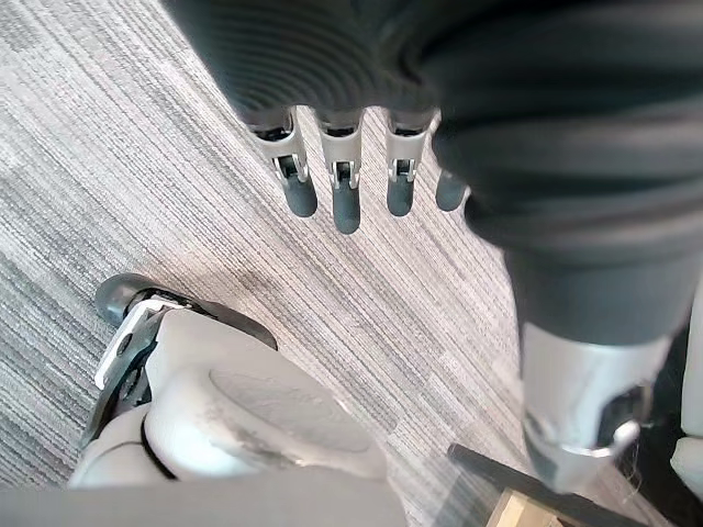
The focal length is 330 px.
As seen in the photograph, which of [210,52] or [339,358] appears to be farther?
[339,358]

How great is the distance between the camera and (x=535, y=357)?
6.8cm

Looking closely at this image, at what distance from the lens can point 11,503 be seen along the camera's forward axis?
0.163 ft

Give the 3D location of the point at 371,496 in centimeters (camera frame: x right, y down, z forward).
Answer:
(0.3, 5.9, 8.8)

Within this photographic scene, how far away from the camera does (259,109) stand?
89mm

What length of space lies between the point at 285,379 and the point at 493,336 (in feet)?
1.762

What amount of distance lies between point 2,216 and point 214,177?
0.699ft

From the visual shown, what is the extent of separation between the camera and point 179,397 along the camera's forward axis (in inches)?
3.38

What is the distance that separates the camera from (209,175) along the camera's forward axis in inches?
16.22

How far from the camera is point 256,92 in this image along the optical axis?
0.260 ft

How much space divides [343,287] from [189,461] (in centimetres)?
40.0

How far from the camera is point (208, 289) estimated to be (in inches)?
15.84

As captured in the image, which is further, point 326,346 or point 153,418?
point 326,346

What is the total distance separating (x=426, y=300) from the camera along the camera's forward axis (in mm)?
528

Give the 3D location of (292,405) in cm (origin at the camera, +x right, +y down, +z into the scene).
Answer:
(-2.0, 3.9, 9.8)

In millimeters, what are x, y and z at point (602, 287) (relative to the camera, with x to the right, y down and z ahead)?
(37, 2, 52)

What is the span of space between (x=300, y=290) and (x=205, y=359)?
340 mm

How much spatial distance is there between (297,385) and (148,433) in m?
0.043

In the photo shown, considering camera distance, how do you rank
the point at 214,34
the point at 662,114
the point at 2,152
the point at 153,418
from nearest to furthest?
the point at 662,114
the point at 214,34
the point at 153,418
the point at 2,152

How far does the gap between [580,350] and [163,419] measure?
0.094 m

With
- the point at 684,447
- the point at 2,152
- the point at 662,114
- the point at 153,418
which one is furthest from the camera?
the point at 684,447

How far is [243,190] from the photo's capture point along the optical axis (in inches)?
16.76

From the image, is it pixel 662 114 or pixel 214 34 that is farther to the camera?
pixel 214 34
